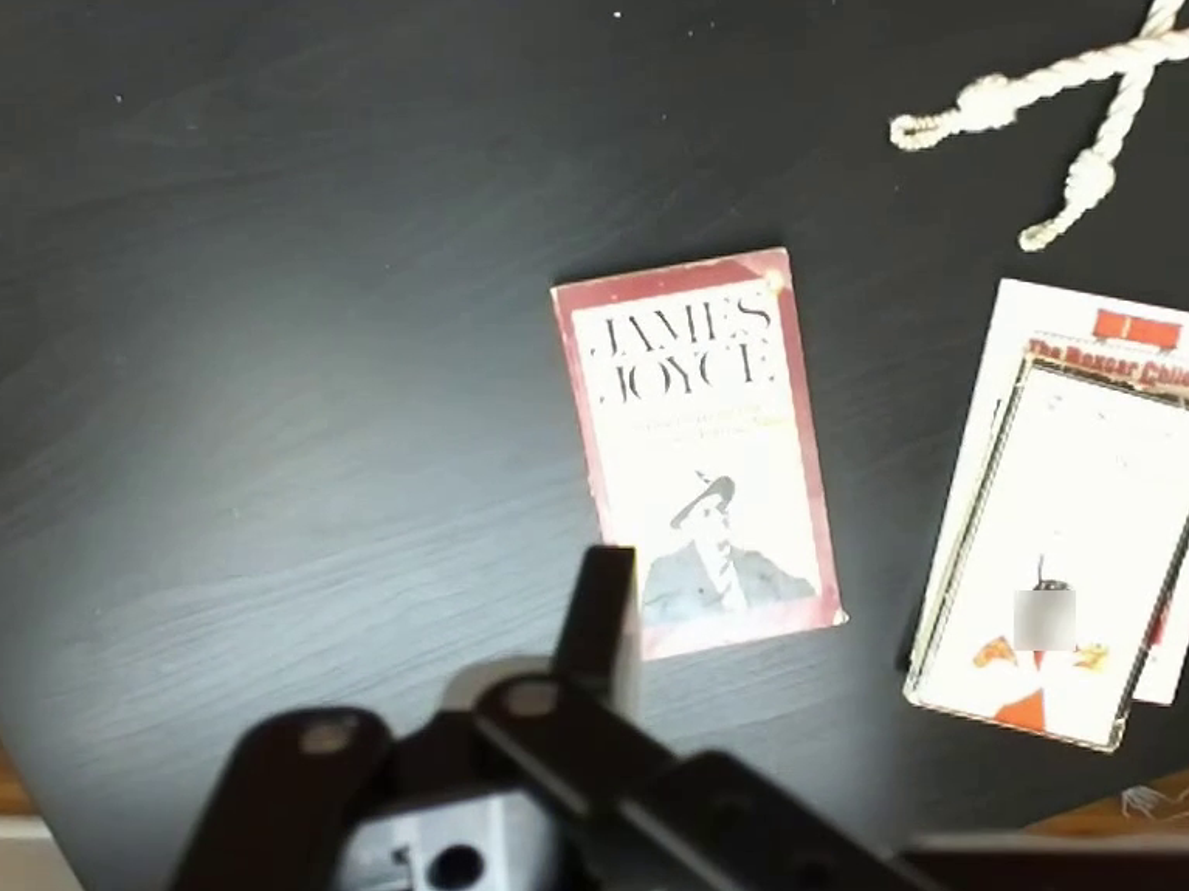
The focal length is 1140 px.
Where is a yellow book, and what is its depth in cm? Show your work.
Location: (696, 450)
Opposite edges: (668, 265), (737, 643)
Size in pixels = sqrt((737 - 668)^2 + (643 - 265)^2) = 384 px
Physical size: about 18.6 cm
Depth = focal length * physical size / size in pixels = 1140 * 18.6 / 384 = 55.2 cm
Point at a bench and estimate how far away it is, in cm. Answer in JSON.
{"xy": [239, 295], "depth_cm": 50.3}
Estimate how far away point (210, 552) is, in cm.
52.9
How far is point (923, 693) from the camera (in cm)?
54.7
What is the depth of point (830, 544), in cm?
55.2
